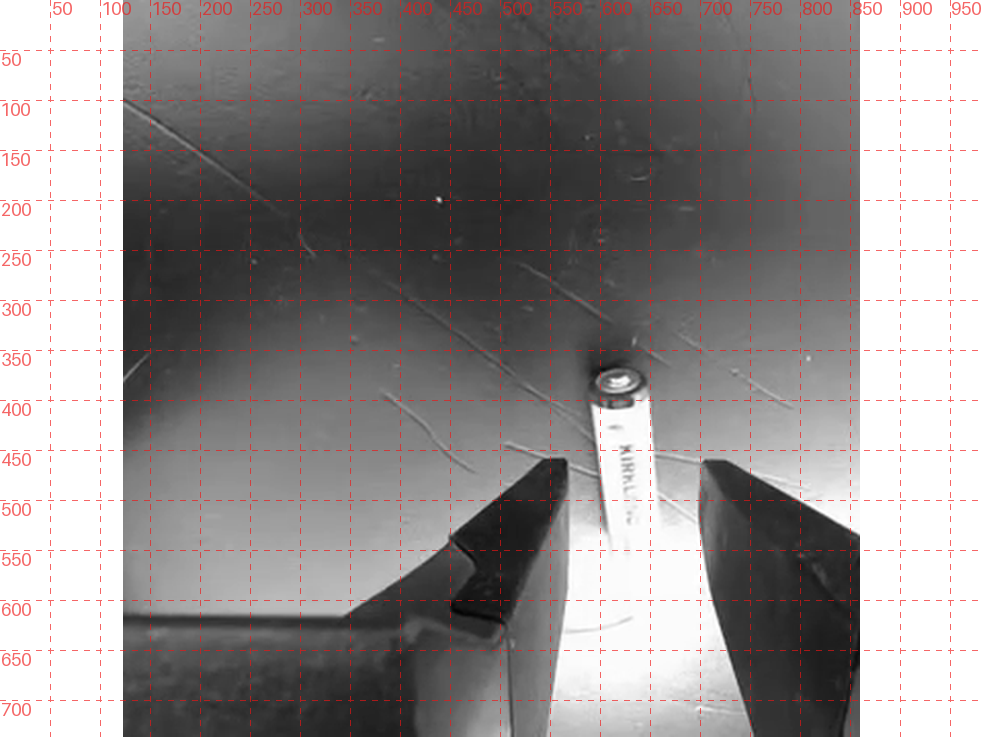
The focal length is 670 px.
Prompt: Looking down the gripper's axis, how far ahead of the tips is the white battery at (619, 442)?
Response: 1.0 centimetres

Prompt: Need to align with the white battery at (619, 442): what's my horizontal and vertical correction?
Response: 0.2 centimetres left / 0.4 centimetres up

